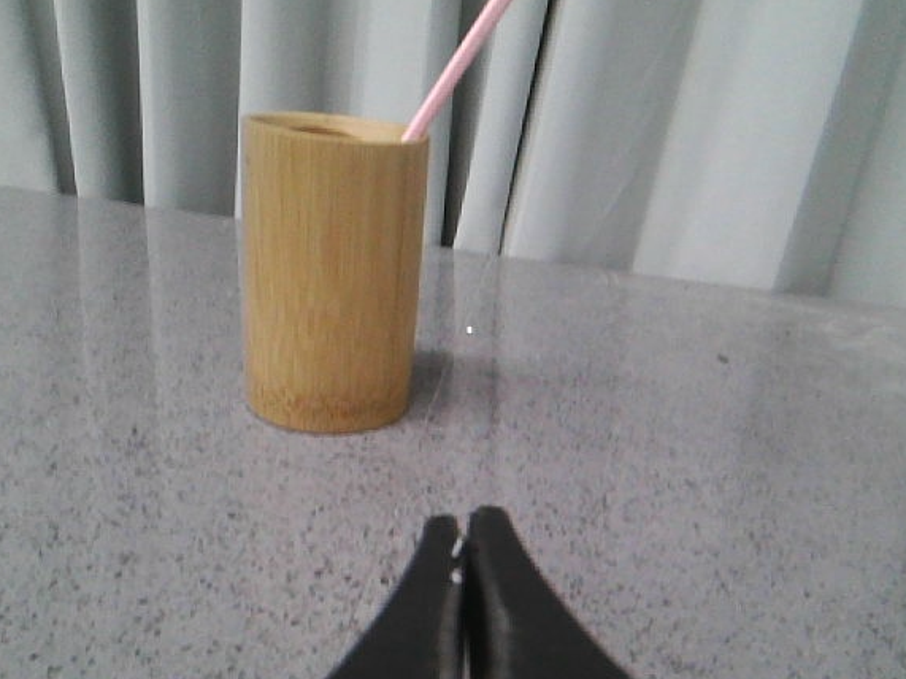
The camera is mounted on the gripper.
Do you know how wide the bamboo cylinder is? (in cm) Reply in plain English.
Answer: A grasp on the bamboo cylinder requires a jaw opening of about 7.5 centimetres.
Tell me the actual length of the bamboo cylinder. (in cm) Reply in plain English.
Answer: Tip to tip, the bamboo cylinder measures about 15.0 centimetres.
